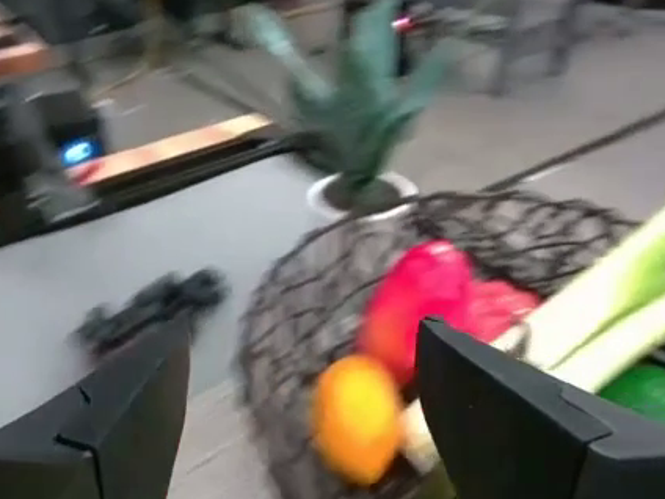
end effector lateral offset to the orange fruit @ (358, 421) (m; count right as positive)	+0.043
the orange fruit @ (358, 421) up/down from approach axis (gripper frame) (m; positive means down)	+0.134
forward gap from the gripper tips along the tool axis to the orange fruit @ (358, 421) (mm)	146
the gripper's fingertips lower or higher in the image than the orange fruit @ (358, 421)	higher
